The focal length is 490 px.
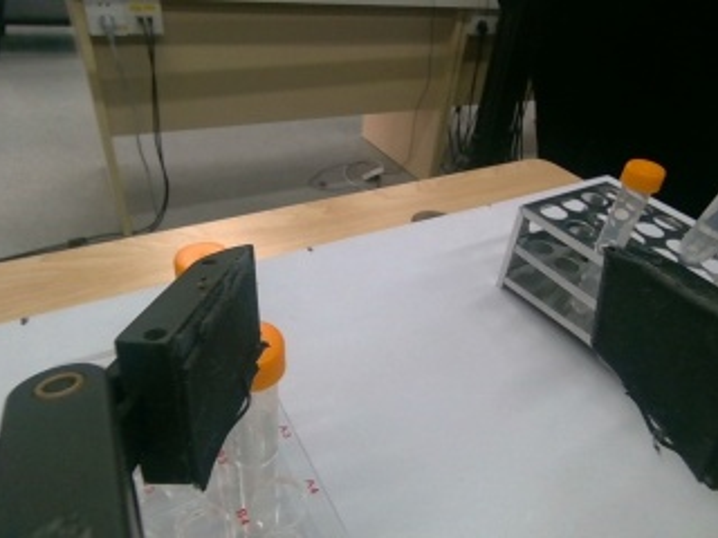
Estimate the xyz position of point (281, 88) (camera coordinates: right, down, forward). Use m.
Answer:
(-0.236, -0.555, 1.504)

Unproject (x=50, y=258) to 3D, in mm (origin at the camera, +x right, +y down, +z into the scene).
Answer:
(-248, -8, 400)

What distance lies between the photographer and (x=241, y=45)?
1.384m

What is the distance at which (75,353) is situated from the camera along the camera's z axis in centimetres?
29.7

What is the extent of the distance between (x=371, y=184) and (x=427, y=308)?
1.718 m

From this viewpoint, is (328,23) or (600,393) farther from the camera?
(328,23)

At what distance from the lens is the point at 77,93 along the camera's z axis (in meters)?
2.630

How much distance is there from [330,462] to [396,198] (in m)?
0.336

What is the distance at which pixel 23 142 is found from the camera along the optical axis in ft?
6.860

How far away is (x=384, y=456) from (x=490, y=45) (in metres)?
1.768

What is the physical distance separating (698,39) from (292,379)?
1.119 m

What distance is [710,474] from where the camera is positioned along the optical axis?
0.235 feet

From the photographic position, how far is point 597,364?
322mm

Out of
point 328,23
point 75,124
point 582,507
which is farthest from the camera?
point 75,124

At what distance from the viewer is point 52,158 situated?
200.2 cm

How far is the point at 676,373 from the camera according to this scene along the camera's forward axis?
7.8 cm

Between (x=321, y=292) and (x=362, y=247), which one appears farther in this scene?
(x=362, y=247)

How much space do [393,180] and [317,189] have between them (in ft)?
1.097

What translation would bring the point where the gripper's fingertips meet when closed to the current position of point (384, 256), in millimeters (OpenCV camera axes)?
(8, -12, 293)

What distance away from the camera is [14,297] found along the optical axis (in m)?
0.361

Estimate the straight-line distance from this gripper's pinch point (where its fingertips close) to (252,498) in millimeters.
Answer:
104

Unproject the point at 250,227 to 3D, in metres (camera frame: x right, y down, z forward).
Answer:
(-0.101, -0.039, 0.461)

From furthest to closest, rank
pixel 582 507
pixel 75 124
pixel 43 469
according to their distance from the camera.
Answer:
pixel 75 124, pixel 582 507, pixel 43 469

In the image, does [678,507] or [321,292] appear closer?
[678,507]

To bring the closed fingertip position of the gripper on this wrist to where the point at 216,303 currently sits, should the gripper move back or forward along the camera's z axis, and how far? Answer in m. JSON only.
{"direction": "back", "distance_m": 0.034}

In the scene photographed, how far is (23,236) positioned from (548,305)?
1.710m

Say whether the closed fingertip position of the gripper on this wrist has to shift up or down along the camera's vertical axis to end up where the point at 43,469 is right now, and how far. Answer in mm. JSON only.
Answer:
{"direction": "down", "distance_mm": 18}
